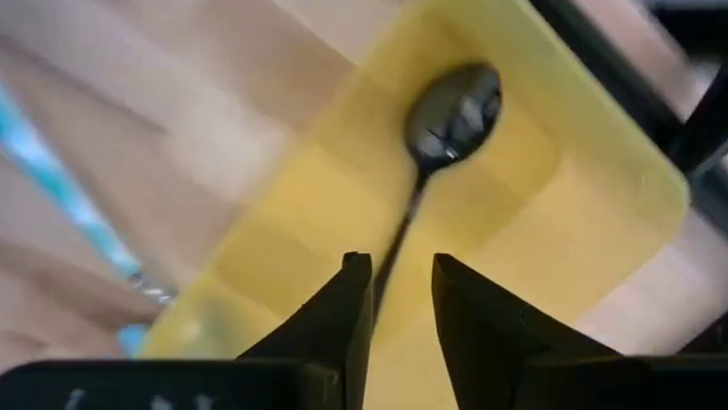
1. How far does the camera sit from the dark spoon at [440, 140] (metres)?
Close to 0.183 metres.
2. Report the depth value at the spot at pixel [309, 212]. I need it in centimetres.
Maybe 20.8 centimetres.
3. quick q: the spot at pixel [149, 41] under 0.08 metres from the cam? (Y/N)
N
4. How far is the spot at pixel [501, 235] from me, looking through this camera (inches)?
About 8.6 inches.
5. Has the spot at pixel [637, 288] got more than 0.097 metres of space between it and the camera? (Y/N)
Y
